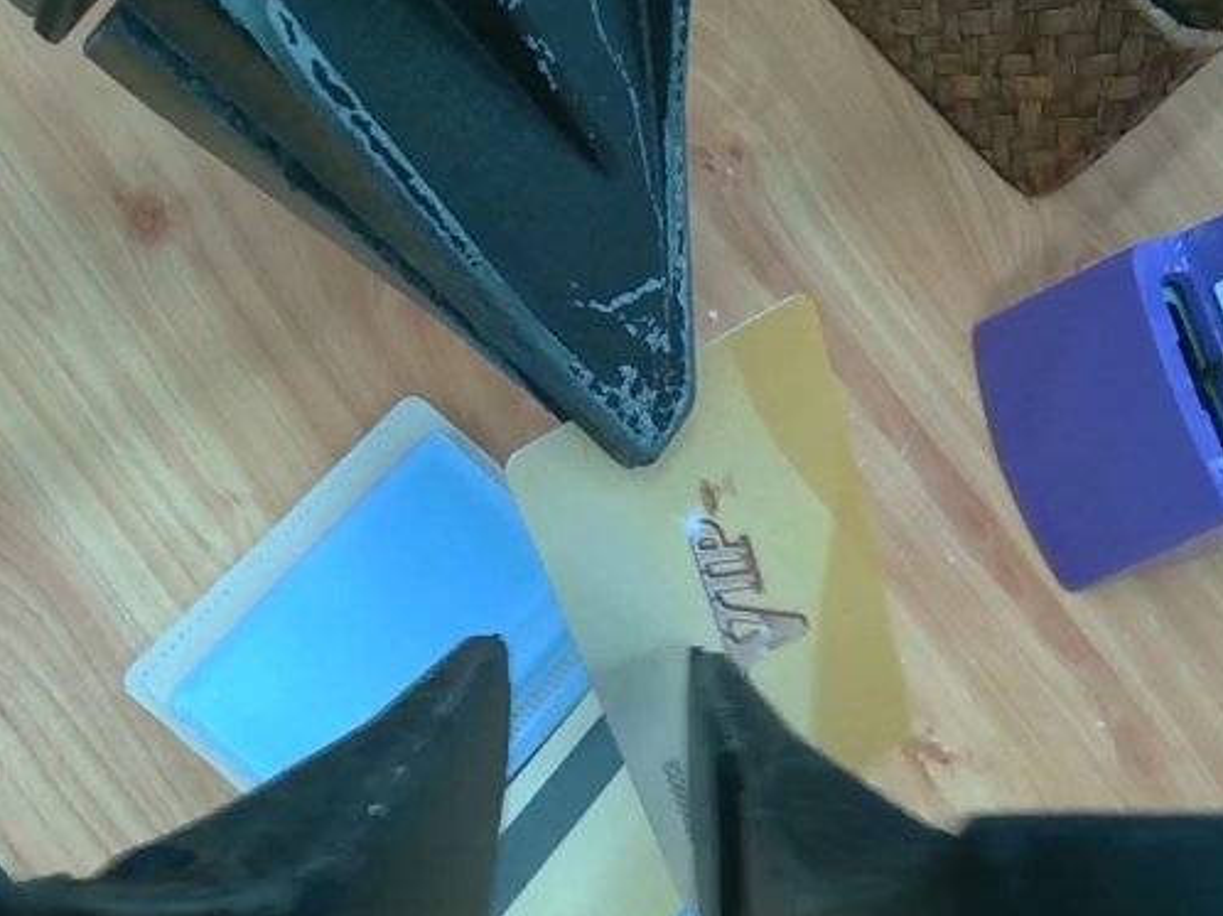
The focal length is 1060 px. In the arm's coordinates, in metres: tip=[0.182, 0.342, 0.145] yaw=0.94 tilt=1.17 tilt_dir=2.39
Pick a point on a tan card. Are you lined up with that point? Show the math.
Tan card: at (708, 551)
Spot straight below the gripper: (593, 666)
Offset right in the image ≈ 0.015 m
Offset up in the image ≈ 0.016 m
Image right, in the arm's axes = (cos(yaw), sin(yaw)) = (cos(0.94), sin(0.94)) = (0.590, 0.808)
Image up, in the arm's axes = (-sin(yaw), cos(yaw)) = (-0.808, 0.590)
Move = offset right * image right + offset up * image up = 0.015 * (0.590, 0.808) + 0.016 * (-0.808, 0.590) = (-0.004, 0.022) m
Target = tip + move = (0.182, 0.342) + (-0.004, 0.022) = (0.178, 0.364) m
Distance to move = sqrt((-0.004)^2 + 0.022^2) = 0.022 m
Lined up (within 0.02 m)? 0.022 >= 0.02, so no
